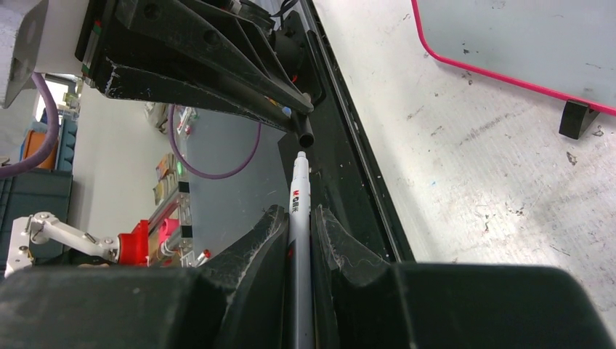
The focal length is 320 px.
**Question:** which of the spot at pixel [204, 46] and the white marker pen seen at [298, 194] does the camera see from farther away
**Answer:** the spot at pixel [204, 46]

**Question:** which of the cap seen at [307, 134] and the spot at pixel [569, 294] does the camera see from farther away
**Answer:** the cap seen at [307, 134]

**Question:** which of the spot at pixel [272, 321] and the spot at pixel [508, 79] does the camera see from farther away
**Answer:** the spot at pixel [508, 79]

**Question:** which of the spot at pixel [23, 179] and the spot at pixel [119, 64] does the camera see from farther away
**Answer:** the spot at pixel [23, 179]

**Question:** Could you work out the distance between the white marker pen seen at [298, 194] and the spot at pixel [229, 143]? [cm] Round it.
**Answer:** 55 cm

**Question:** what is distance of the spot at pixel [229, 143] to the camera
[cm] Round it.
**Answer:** 67 cm

